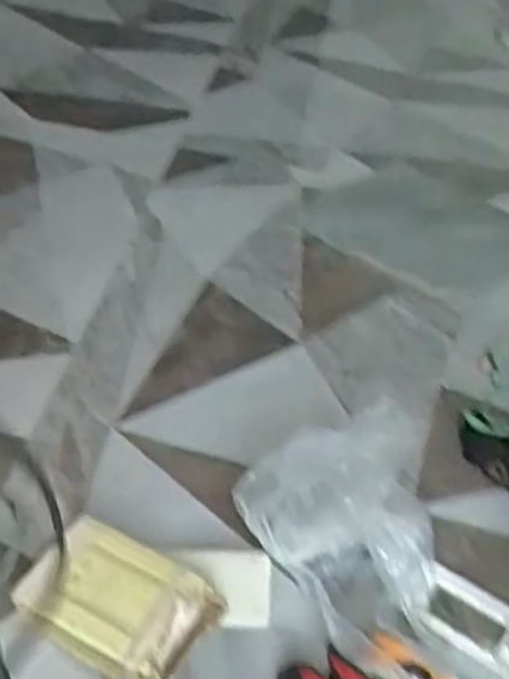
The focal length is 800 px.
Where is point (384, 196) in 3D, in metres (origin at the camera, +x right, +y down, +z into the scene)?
(0.200, -0.219, 1.334)

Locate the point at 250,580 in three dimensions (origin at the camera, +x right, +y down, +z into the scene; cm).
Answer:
(-0.3, 19.9, 64.8)

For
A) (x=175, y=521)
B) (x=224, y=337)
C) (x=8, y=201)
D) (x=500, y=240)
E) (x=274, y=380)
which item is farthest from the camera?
(x=500, y=240)

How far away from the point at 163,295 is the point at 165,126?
635mm

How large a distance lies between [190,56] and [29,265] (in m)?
0.962

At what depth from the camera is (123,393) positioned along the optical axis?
33.91 inches

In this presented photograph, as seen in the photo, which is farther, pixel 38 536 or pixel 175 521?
pixel 175 521

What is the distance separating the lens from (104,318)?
96.7cm

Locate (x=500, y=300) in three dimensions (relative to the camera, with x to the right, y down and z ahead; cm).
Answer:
(31.7, -4.6, 110.2)

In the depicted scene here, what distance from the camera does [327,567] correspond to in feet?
2.281

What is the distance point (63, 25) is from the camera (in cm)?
189.2

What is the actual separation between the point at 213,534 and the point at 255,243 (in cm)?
55.2

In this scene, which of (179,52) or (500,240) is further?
(179,52)

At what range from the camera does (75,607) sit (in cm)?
57.8

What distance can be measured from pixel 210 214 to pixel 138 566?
0.731 meters

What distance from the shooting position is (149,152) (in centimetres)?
152.8

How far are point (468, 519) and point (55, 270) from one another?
607 millimetres

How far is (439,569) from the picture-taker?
0.720 meters

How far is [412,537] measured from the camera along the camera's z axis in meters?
0.692

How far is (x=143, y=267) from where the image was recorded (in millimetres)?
1085

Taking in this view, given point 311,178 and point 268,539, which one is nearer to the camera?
point 268,539

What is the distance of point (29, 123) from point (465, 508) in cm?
103.1

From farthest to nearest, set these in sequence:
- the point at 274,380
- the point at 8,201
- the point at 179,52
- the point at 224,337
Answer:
the point at 179,52 > the point at 8,201 > the point at 224,337 > the point at 274,380
